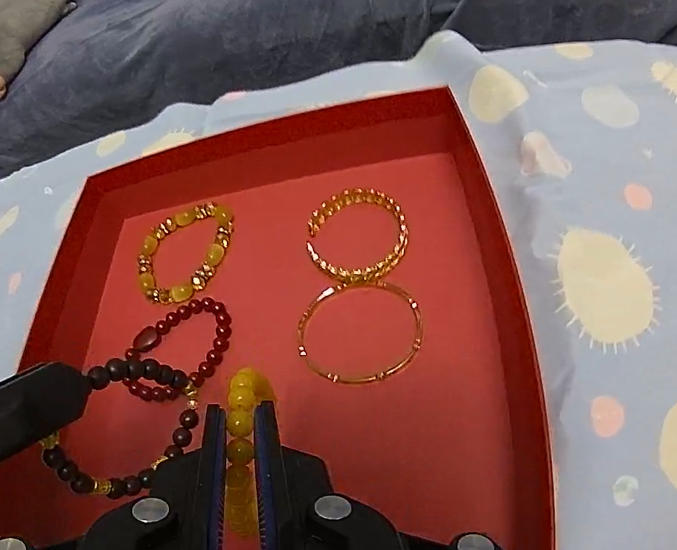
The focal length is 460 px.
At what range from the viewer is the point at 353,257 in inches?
9.71

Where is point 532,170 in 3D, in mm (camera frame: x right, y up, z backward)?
(110, 58, -237)

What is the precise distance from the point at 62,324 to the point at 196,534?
215 mm

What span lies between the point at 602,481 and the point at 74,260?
307 mm

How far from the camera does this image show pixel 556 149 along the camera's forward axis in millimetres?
251

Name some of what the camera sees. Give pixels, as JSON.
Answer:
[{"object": "dark bead bracelet", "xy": [119, 402]}, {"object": "yellow bead bracelet", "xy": [242, 402]}]

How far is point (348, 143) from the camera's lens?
0.268 metres

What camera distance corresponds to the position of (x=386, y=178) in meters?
0.272

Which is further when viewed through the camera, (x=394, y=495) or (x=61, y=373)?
(x=394, y=495)

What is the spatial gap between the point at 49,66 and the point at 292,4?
0.521 metres

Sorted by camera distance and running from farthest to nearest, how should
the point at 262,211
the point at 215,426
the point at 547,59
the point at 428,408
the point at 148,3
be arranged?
the point at 148,3, the point at 547,59, the point at 262,211, the point at 428,408, the point at 215,426

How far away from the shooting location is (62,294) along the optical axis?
0.778 ft

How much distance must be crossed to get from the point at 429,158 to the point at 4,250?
36.1cm

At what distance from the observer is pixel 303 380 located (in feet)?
0.701

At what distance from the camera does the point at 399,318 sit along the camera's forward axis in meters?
0.221

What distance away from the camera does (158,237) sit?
28.7cm

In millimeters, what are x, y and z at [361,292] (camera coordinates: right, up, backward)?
(12, -9, -234)

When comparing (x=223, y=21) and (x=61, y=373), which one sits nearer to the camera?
(x=61, y=373)
